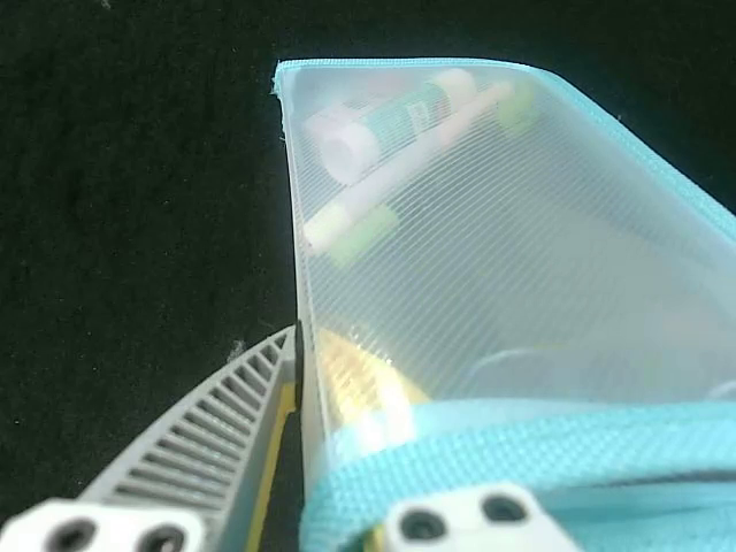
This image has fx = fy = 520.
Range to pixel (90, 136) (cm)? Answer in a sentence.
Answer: The distance between the lens and pixel (90, 136) is 24.4 cm.
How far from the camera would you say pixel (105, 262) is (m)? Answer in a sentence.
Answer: The depth of pixel (105, 262) is 0.234 m.
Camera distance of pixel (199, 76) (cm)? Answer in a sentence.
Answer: The distance from the camera to pixel (199, 76) is 25.1 cm.
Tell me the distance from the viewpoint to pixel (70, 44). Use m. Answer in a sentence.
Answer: The depth of pixel (70, 44) is 0.252 m.
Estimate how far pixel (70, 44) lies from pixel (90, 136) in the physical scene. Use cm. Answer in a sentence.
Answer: The actual distance between pixel (90, 136) and pixel (70, 44) is close to 4.9 cm.
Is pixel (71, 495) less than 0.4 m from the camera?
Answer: yes
